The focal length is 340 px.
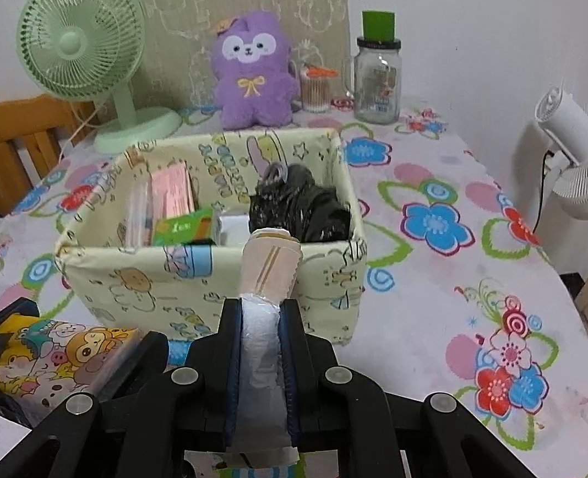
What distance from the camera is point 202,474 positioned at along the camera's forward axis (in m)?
0.168

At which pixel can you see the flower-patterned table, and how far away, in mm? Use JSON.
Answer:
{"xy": [453, 288], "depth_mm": 273}

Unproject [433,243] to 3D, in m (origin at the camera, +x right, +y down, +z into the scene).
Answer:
(0.138, 0.006, 0.316)

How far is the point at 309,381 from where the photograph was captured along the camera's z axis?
3.07 inches

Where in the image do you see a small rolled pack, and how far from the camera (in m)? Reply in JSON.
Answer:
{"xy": [270, 271], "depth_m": 0.125}

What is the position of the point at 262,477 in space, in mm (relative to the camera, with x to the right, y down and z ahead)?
(-15, 146, 170)

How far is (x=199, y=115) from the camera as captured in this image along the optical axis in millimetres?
610

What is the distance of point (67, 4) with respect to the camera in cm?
30.6

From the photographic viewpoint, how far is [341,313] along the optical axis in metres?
0.213

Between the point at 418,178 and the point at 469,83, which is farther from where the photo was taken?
the point at 469,83

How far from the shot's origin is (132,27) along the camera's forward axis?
370 mm

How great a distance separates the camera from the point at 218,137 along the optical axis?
11.38 inches

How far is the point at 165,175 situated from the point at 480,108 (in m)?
0.688

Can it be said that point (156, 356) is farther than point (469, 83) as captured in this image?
No

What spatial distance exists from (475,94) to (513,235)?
46.4 cm

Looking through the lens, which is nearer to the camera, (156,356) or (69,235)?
(156,356)

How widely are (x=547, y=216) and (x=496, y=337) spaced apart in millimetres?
900

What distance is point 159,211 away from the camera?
0.289 m

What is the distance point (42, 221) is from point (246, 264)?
408mm
